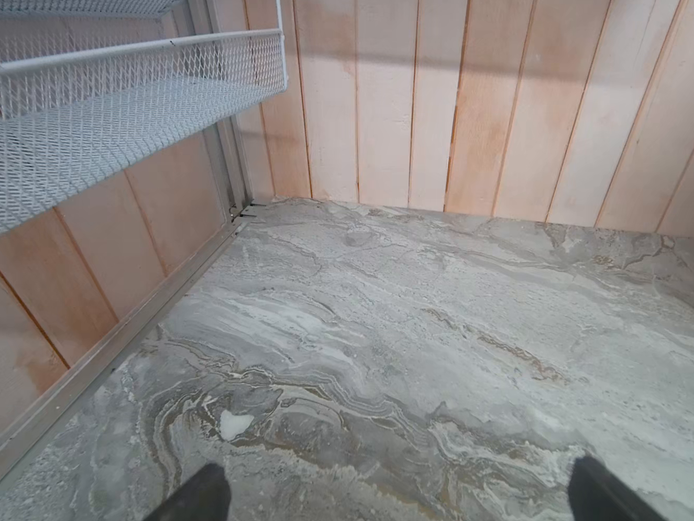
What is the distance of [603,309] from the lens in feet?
0.922

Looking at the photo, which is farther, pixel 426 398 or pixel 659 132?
pixel 659 132

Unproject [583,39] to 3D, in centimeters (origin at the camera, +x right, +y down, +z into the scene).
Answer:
(24.4, -21.4, 33.6)

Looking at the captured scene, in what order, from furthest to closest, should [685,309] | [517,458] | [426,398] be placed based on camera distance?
[685,309]
[426,398]
[517,458]

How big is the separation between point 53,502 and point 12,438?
0.191 feet

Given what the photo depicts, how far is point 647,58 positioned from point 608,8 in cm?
6.3

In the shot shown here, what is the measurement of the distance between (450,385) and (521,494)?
7.4cm

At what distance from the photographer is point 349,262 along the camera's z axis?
364mm

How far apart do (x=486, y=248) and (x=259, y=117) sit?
1.064 ft

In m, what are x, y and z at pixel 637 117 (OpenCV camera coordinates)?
(0.319, -0.148, 0.347)

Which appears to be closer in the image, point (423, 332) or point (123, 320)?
point (423, 332)

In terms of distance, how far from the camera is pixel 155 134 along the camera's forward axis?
220mm

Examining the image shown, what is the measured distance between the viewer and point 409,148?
1.436 feet

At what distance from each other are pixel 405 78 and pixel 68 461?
41.8 centimetres

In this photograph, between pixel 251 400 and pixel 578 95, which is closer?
pixel 251 400

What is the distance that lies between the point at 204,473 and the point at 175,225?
0.360 meters

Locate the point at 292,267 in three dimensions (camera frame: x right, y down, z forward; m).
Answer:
(-0.051, 0.007, 0.364)

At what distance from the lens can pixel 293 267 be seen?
36.1 cm

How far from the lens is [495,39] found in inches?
14.19

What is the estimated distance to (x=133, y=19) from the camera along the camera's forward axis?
34.1 cm

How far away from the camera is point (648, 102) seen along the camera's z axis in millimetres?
338

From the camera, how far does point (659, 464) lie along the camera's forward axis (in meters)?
0.179

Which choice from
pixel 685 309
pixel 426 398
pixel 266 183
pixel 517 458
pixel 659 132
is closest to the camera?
pixel 517 458
